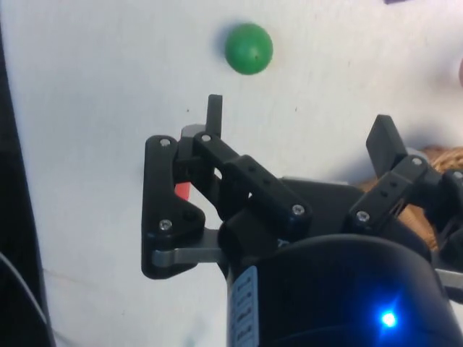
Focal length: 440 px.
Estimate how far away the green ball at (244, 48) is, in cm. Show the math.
Real size ≈ 4.1 cm
Edge pixels: (225, 48), (272, 48)
Size in the image = 272 - 225 = 47 px
Distance from the camera = focal length · real size / size in the image = 440 · 4.1 / 47 = 38.4 cm
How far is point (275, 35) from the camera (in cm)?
41.2
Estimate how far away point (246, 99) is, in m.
0.457
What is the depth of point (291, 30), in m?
0.408
